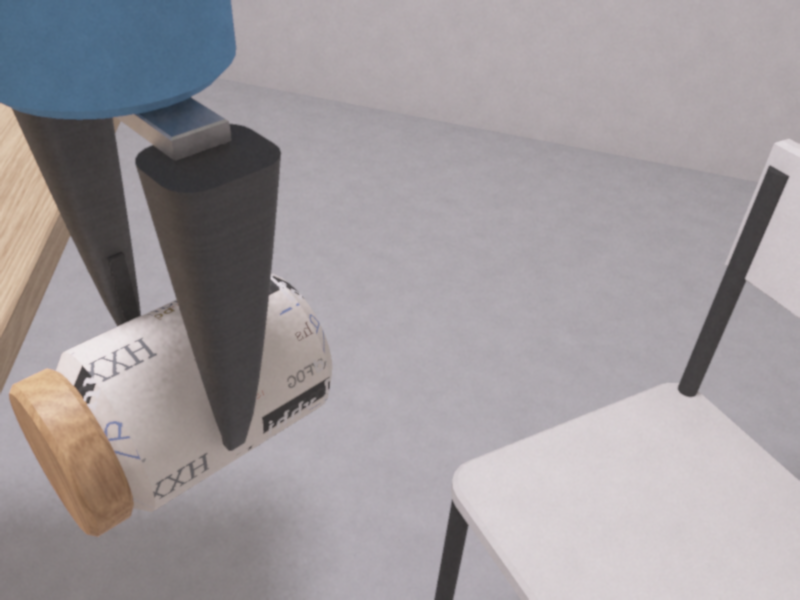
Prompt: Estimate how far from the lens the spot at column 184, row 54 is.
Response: 174 millimeters

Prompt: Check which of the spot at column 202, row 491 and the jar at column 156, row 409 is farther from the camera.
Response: the spot at column 202, row 491

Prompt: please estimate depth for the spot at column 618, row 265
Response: 2159 millimeters

